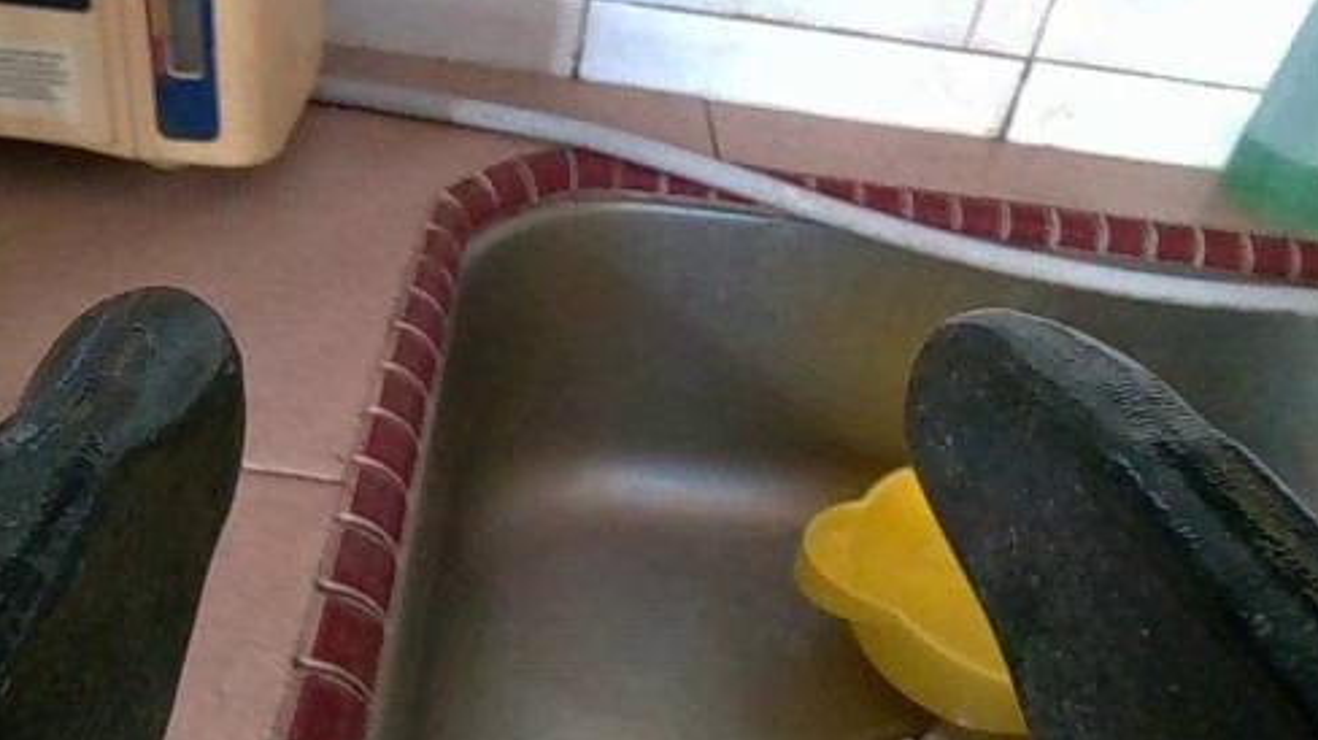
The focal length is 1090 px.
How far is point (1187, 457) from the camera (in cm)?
7.3
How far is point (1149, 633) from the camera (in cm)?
7.0
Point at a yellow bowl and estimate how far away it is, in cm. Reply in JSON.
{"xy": [876, 565], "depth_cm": 40.3}
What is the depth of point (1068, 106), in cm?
47.4
